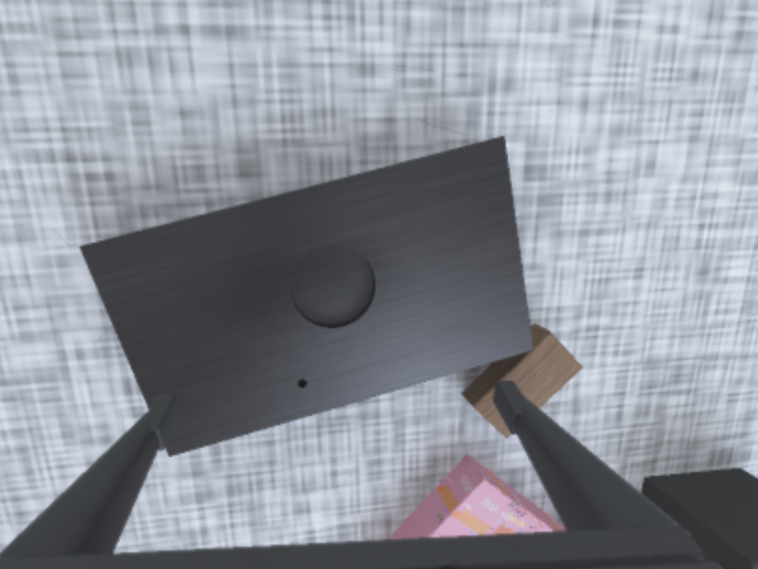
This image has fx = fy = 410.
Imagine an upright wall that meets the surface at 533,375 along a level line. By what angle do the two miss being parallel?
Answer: 90 deg
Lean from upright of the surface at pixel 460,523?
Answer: 89 deg
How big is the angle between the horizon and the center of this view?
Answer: 73 deg
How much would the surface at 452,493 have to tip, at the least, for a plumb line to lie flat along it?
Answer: 1 deg
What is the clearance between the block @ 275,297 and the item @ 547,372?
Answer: 0.8 cm
